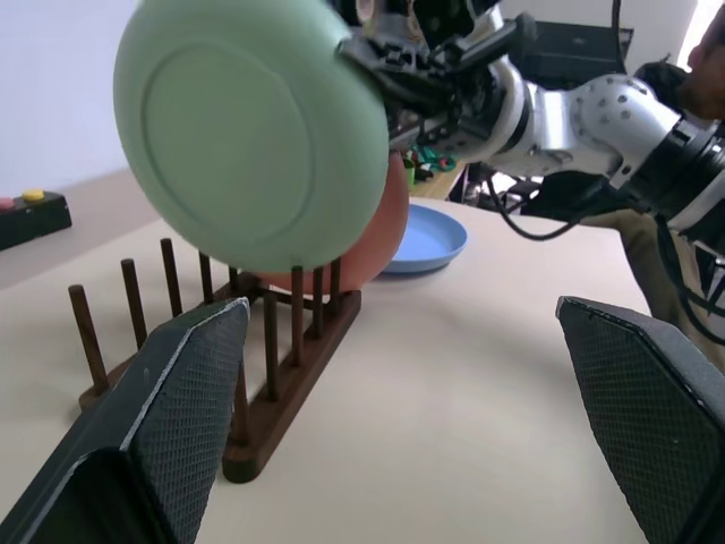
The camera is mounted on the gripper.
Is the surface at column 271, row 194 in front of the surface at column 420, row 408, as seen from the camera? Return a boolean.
True
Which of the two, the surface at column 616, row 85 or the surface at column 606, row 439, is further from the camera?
The surface at column 616, row 85
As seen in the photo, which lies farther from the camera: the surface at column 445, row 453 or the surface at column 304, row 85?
The surface at column 445, row 453
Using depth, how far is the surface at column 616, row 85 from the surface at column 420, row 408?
25.6 centimeters
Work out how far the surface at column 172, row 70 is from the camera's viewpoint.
24.4 centimeters
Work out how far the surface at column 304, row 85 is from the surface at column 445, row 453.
22.9 centimeters
